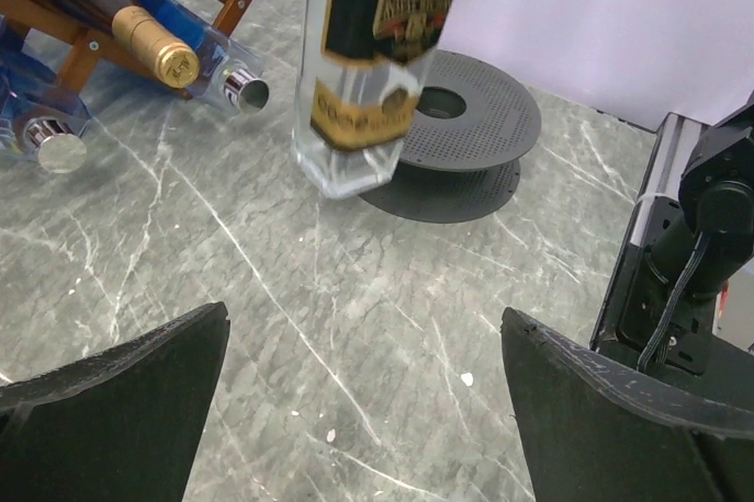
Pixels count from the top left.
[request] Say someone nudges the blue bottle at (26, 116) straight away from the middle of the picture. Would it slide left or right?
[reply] Left
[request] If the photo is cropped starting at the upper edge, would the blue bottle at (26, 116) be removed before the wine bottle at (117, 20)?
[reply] No
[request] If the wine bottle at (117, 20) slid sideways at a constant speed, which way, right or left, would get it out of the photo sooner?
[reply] Left
